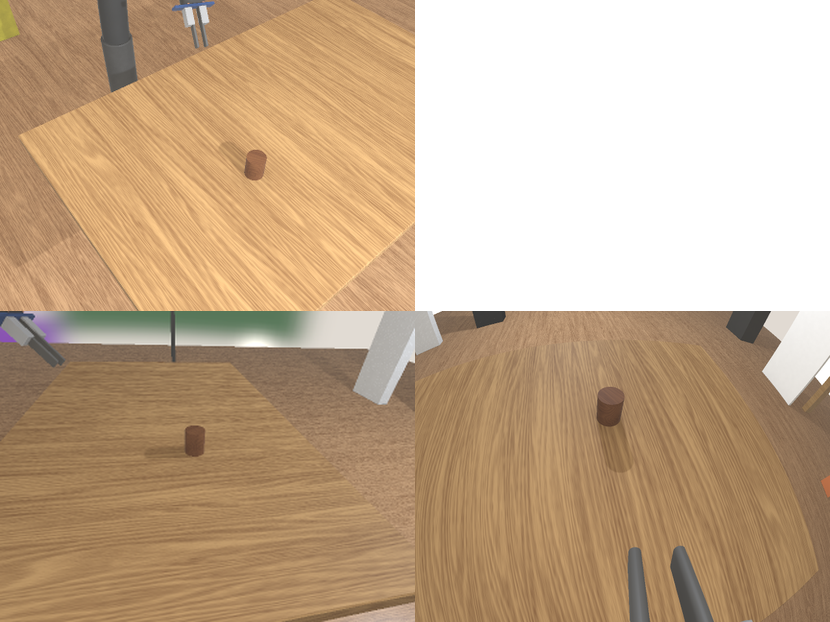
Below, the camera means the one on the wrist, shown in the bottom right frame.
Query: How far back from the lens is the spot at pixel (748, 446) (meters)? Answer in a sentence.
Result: It's about 0.380 m away.
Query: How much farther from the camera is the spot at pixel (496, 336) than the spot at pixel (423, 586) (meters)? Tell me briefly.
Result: By about 1.431 m.
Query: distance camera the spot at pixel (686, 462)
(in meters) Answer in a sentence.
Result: The depth is 0.338 m.
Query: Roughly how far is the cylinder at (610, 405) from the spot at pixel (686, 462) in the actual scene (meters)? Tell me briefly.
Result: Somewhere around 0.156 m.
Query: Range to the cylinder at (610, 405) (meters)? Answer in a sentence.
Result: The depth is 0.307 m.
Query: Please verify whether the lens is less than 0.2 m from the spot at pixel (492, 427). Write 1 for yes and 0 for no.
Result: 0
